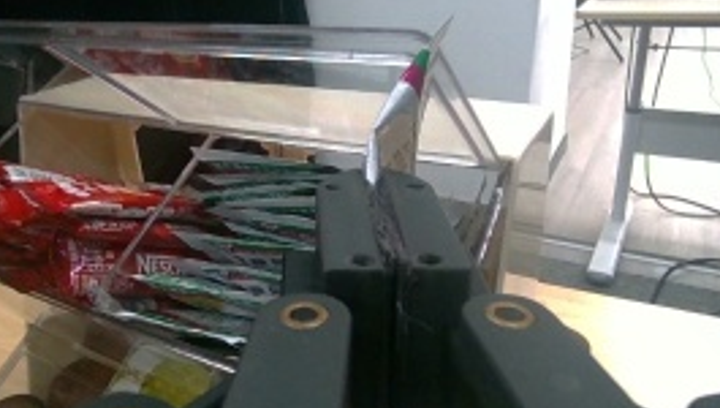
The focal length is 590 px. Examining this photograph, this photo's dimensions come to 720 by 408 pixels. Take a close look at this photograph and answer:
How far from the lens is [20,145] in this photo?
0.32 m

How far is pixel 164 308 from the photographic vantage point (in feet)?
0.76

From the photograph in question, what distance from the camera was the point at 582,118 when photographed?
2935 millimetres

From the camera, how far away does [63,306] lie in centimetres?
21.3

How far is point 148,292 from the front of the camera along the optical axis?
0.23 m

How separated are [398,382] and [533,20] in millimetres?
1826

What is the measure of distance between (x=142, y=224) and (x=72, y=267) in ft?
0.11

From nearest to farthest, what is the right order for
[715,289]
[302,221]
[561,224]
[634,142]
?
[302,221], [715,289], [634,142], [561,224]

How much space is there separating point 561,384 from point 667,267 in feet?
6.37

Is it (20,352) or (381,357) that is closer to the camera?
(381,357)

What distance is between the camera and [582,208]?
2.10m

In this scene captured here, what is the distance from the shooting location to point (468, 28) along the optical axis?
5.936ft

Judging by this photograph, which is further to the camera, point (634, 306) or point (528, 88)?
point (528, 88)

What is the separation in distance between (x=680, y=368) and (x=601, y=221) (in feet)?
5.35

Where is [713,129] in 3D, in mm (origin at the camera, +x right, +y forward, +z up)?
(1017, 1764, 218)

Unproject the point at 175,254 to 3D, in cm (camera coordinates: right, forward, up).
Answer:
(-8.1, 25.3, -2.2)

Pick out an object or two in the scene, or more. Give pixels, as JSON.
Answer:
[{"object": "white packet", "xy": [398, 126]}]

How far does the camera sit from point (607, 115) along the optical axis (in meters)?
2.98
